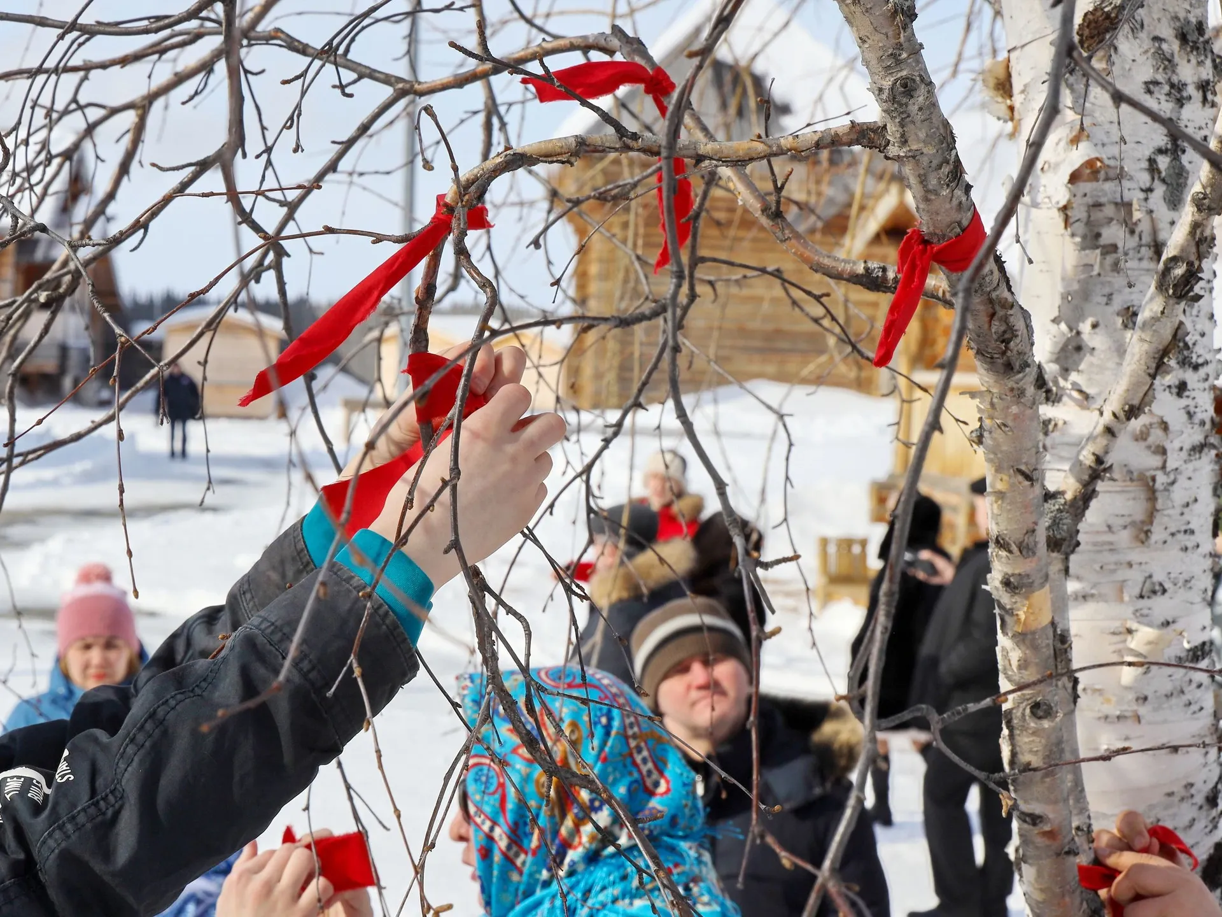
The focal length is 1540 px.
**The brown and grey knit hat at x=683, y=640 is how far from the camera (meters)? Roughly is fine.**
2.8 metres.

